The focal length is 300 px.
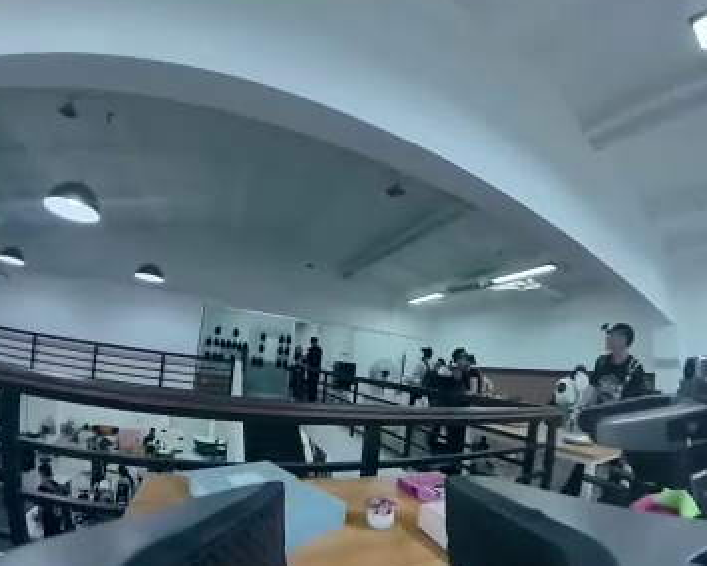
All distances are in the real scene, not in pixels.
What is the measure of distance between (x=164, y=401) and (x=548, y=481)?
1.99 m

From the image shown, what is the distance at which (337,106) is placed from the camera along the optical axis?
1156mm

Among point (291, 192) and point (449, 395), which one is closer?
point (449, 395)

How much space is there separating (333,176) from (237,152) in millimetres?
1163

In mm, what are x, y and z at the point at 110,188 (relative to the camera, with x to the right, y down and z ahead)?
(-3566, -1525, 3780)

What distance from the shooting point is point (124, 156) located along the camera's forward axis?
319.1cm

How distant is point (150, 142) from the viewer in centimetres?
302.7

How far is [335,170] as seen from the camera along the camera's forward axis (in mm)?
3594

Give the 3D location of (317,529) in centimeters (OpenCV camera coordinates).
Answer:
(-7.8, 50.6, 49.4)

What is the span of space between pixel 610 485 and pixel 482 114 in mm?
2074

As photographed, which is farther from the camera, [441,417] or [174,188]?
[174,188]

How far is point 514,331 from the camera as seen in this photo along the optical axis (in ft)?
16.89

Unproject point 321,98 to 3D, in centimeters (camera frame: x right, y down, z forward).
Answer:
(-12.6, -73.6, 113.3)

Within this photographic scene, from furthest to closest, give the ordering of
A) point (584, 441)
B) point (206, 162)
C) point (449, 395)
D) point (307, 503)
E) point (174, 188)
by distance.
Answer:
point (174, 188) → point (206, 162) → point (449, 395) → point (584, 441) → point (307, 503)

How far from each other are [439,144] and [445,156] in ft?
0.21

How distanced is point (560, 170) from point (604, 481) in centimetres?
204.5

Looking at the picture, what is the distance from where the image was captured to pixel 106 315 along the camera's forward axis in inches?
189.46

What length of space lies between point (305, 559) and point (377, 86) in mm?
1672

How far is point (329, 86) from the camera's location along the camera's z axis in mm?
1169

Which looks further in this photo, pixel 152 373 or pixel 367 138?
pixel 152 373

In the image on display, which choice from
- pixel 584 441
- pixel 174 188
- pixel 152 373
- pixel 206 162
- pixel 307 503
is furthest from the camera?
pixel 152 373

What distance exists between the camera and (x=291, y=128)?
1.26 meters

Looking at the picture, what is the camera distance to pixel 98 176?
11.387 ft
